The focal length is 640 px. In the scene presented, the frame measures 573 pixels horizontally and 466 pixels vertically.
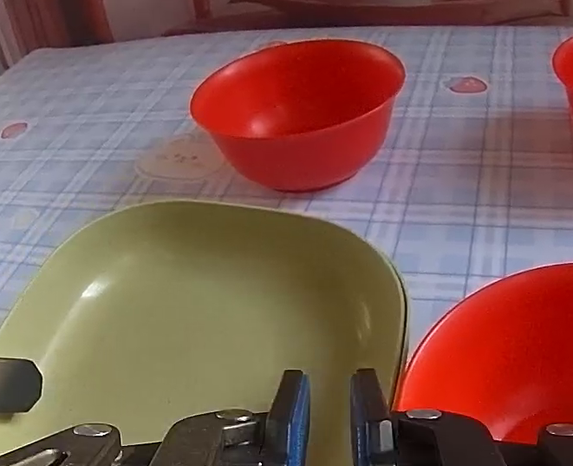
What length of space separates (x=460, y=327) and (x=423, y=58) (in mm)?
311

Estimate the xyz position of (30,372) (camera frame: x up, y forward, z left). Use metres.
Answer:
(-0.045, 0.198, 0.083)

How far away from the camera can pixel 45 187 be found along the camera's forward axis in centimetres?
41.8

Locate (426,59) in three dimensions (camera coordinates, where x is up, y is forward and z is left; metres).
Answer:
(0.127, 0.459, -0.101)

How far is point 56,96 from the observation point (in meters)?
0.541

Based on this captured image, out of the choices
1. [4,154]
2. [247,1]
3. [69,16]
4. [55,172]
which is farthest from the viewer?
[69,16]

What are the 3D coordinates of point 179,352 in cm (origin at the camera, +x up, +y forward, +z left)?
(-4.1, 22.3, 3.8)

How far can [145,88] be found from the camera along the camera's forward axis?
51.1 centimetres

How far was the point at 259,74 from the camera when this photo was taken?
0.388 metres

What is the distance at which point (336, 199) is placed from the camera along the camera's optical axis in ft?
1.128

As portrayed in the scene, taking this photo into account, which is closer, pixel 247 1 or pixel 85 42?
pixel 247 1

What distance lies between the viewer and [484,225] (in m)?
0.305

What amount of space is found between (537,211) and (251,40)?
338 millimetres

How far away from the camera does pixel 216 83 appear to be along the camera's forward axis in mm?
375

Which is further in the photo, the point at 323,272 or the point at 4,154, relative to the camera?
the point at 4,154

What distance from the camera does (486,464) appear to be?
0.258 ft

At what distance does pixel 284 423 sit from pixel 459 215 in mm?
231

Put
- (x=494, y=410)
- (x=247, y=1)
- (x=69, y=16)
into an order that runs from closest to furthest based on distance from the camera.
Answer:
(x=494, y=410)
(x=247, y=1)
(x=69, y=16)

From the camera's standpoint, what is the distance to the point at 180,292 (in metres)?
0.239

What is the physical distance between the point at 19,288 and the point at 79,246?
120mm

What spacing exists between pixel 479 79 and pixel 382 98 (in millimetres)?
111

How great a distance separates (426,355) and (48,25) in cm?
70.3
